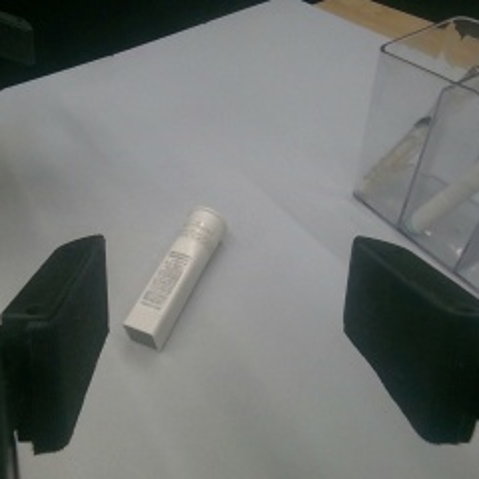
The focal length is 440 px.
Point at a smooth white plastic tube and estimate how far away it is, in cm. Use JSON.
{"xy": [148, 324], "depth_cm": 22.4}
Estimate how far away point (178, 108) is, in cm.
40.0
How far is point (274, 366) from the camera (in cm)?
22.1
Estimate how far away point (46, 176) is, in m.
0.352
